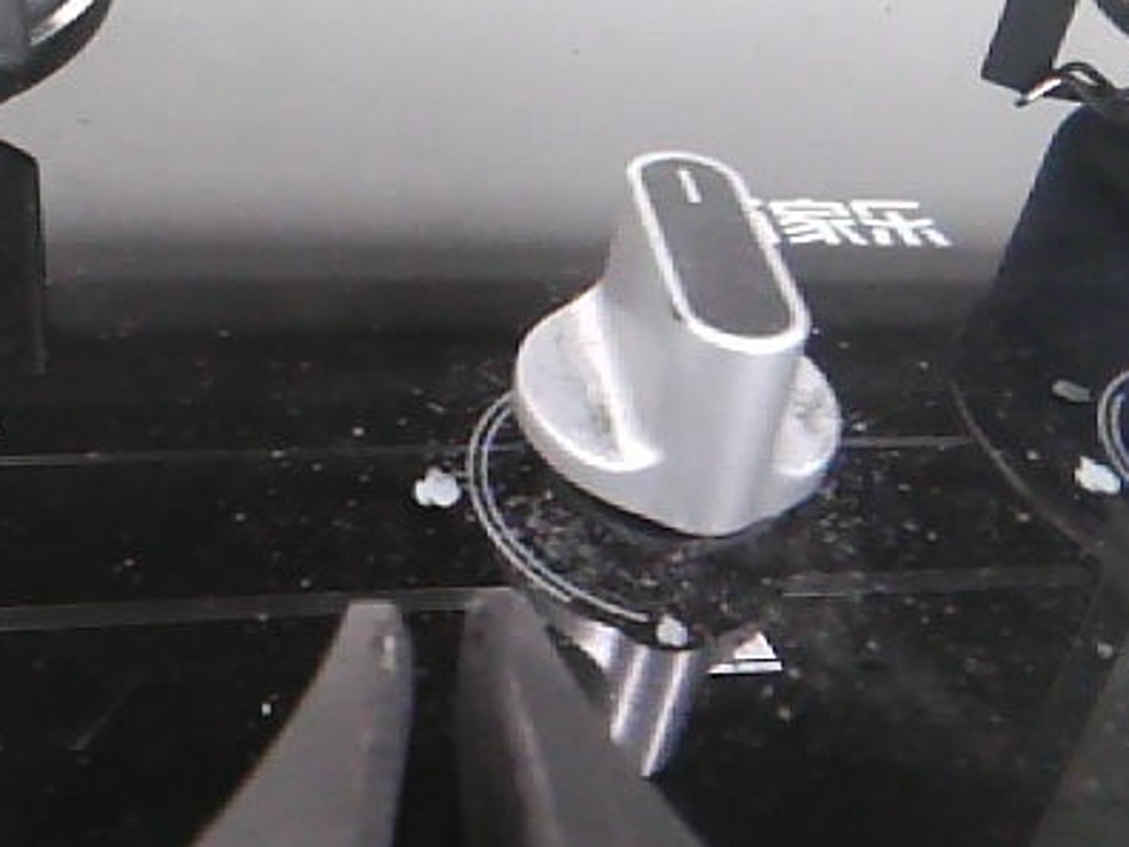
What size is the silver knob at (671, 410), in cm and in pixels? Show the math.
Physical size ≈ 3.7 cm
Endpoints: (616, 502), (771, 246)
Apparent size = √((771 − 616)² + (502 − 246)²) = 299 px
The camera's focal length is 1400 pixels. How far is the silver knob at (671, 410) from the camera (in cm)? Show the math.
Distance = focal length × physical size / apparent size = 1400 × 3.7 / 299 = 17.3 cm
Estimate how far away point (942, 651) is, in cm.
17.7
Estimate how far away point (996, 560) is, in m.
0.191
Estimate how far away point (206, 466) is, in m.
0.191
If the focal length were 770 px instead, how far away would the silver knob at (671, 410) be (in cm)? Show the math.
Distance = focal length × physical size / apparent size = 770 × 3.7 / 299 = 9.5 cm
